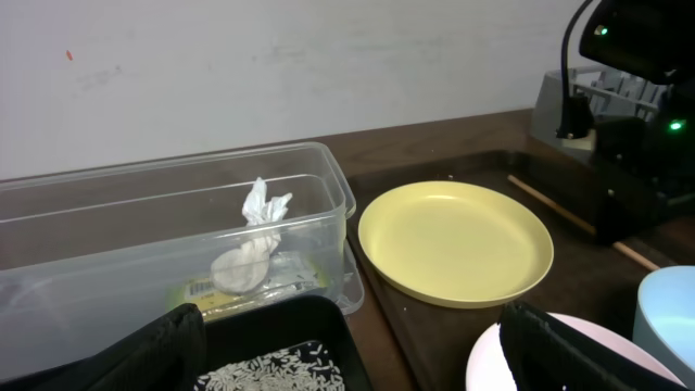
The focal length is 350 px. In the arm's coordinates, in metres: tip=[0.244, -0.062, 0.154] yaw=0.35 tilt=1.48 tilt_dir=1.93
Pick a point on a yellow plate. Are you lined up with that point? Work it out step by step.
Yellow plate: pixel (457, 244)
Spot straight below the gripper: below the image
Error right in the image ≈ 0.106 m
Error up in the image ≈ 0.217 m
Image right, in the arm's axes = (cos(yaw), sin(yaw)) = (cos(0.35), sin(0.35)) = (0.939, 0.343)
Image up, in the arm's axes = (-sin(yaw), cos(yaw)) = (-0.343, 0.939)
Move = error right × image right + error up × image up = 0.106 × (0.939, 0.343) + 0.217 × (-0.343, 0.939) = (0.025, 0.240) m
Goal = tip + move = (0.244, -0.062) + (0.025, 0.240) = (0.269, 0.178) m
Length of the move = √(0.025² + 0.240²) = 0.241 m
Lined up (within 0.02 m)? 0.241 ≥ 0.02, so no
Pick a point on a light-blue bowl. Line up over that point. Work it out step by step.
Light-blue bowl: pixel (665, 316)
Spot straight below the gripper: below the image
Error right in the image ≈ 0.234 m
Error up in the image ≈ 0.115 m
Image right, in the arm's axes = (cos(yaw), sin(yaw)) = (cos(0.35), sin(0.35)) = (0.939, 0.343)
Image up, in the arm's axes = (-sin(yaw), cos(yaw)) = (-0.343, 0.939)
Move = error right × image right + error up × image up = 0.234 × (0.939, 0.343) + 0.115 × (-0.343, 0.939) = (0.180, 0.188) m
Goal = tip + move = (0.244, -0.062) + (0.180, 0.188) = (0.424, 0.126) m
Length of the move = √(0.180² + 0.188²) = 0.260 m
Lined up before moving (within 0.02 m)? 0.260 ≥ 0.02, so no
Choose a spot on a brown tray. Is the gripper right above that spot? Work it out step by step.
Brown tray: pixel (588, 289)
Spot straight below the gripper: below the image
Error right in the image ≈ 0.205 m
Error up in the image ≈ 0.156 m
Image right, in the arm's axes = (cos(yaw), sin(yaw)) = (cos(0.35), sin(0.35)) = (0.939, 0.343)
Image up, in the arm's axes = (-sin(yaw), cos(yaw)) = (-0.343, 0.939)
Move = error right × image right + error up × image up = 0.205 × (0.939, 0.343) + 0.156 × (-0.343, 0.939) = (0.139, 0.217) m
Goal = tip + move = (0.244, -0.062) + (0.139, 0.217) = (0.383, 0.155) m
Length of the move = √(0.139² + 0.217²) = 0.258 m
Lined up (within 0.02 m)? 0.258 ≥ 0.02, so no
